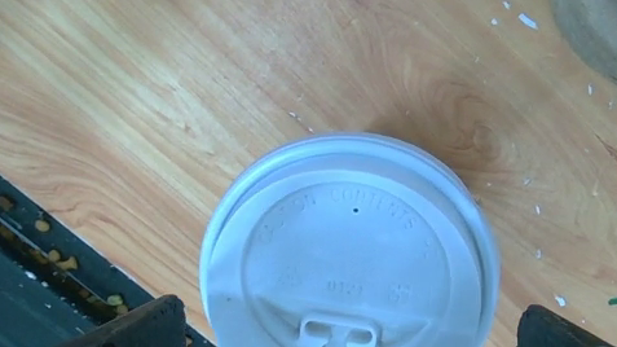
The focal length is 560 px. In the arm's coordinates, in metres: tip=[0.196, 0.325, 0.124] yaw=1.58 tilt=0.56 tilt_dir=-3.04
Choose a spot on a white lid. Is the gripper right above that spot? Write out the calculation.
White lid: at (348, 266)
Going straight down, the gripper lands at: (352, 299)
Gap right in the picture ≈ -0.001 m
Gap up in the picture ≈ 0.010 m
Picture right, in the arm's axes = (cos(yaw), sin(yaw)) = (cos(1.58), sin(1.58)) = (-0.009, 1.000)
Picture up, in the arm's axes = (-sin(yaw), cos(yaw)) = (-1.000, -0.009)
Move = gap right * picture right + gap up * picture up = -0.001 * (-0.009, 1.000) + 0.010 * (-1.000, -0.009) = (-0.010, -0.001) m
Target = tip + move = (0.196, 0.325) + (-0.010, -0.001) = (0.186, 0.324) m
Length of the move = sqrt((-0.010)^2 + (-0.001)^2) = 0.010 m
Lined up (within 0.02 m)? 0.010 < 0.02, so yes
